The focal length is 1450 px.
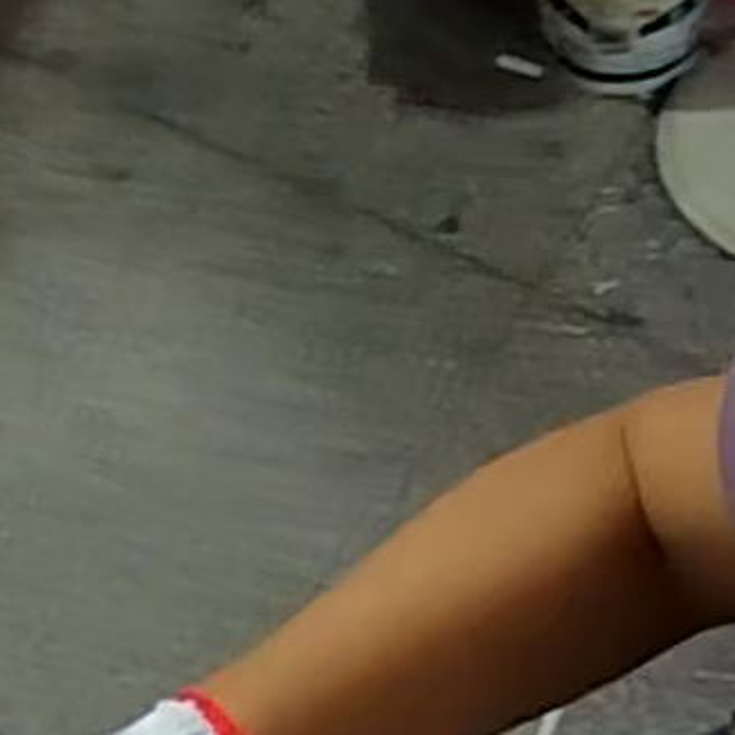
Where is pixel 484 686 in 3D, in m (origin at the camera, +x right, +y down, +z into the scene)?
(0.036, 0.097, 0.440)

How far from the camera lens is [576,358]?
162.0cm

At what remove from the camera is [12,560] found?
1570 millimetres

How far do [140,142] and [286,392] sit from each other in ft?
1.267

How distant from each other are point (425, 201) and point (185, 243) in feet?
0.948

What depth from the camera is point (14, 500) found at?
5.263ft

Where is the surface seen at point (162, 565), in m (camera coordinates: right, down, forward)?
(-0.219, 0.212, 1.569)

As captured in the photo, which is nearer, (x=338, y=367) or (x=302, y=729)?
(x=302, y=729)

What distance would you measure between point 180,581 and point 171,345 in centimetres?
28.2

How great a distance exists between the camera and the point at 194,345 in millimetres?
1677

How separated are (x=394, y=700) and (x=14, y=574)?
1.204m

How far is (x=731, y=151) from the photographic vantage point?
1.734 meters

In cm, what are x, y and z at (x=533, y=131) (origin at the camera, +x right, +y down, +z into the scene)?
(20.6, -29.2, 178.8)

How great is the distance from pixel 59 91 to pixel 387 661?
5.326ft

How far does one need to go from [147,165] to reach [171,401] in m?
0.308

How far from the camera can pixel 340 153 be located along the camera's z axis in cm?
176.5

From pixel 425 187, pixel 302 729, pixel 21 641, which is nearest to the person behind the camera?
pixel 302 729

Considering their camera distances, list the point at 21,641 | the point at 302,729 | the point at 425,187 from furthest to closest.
the point at 425,187 → the point at 21,641 → the point at 302,729

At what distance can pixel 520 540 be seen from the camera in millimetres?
438

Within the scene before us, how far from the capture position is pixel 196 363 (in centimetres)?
166.9

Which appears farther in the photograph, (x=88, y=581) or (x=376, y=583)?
(x=88, y=581)

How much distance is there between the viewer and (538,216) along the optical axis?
67.81 inches
